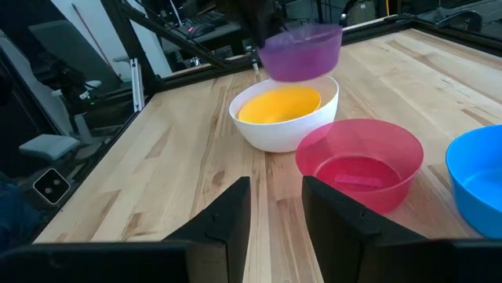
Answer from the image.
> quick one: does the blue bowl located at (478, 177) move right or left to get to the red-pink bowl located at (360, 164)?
left
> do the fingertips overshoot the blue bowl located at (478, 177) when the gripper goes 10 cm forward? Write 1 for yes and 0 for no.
0
